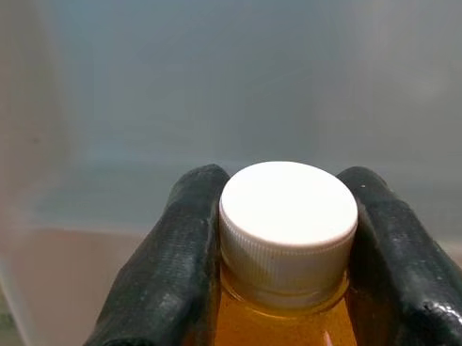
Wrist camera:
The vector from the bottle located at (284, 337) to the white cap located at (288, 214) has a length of 2.6 cm.
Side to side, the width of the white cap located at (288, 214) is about 2.5 cm.
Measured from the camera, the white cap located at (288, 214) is 7.3 cm away.
